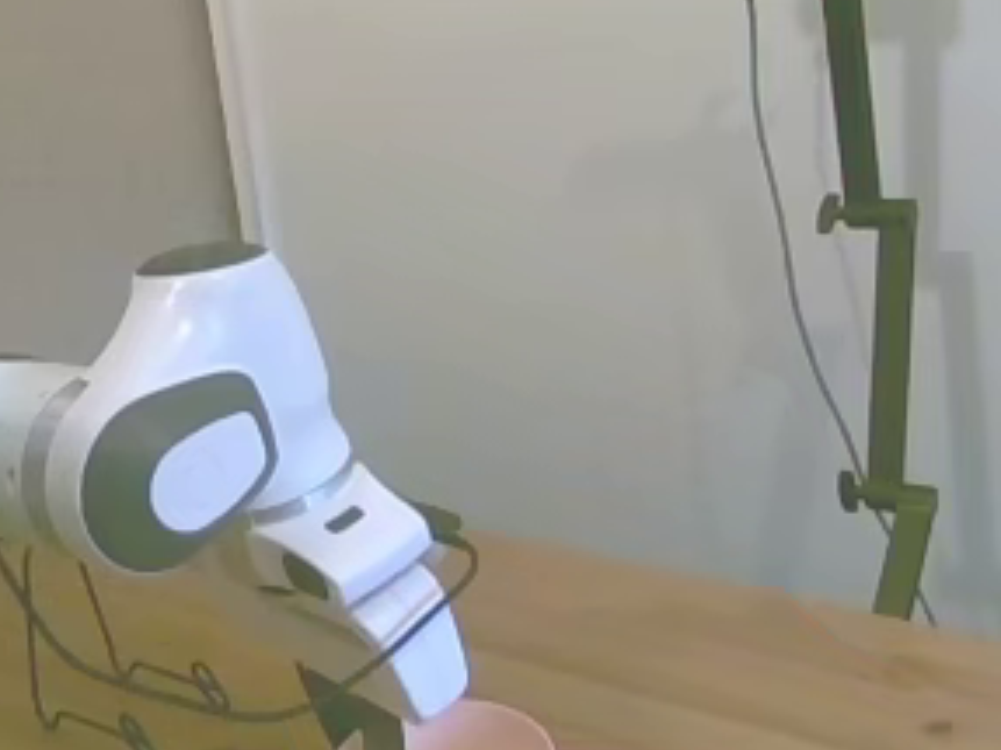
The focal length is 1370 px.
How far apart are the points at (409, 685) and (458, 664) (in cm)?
3.1
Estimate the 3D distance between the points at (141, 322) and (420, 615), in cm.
20.3
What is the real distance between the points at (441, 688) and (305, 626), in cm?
9.6
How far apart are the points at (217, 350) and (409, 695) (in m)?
0.20
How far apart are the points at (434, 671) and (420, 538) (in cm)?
6.7
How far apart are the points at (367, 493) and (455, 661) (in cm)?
9.6
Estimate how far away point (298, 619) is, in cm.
76.1
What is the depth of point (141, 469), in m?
0.61
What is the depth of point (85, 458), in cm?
61.5
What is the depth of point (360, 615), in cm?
68.0
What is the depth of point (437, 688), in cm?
69.3
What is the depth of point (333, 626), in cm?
73.5
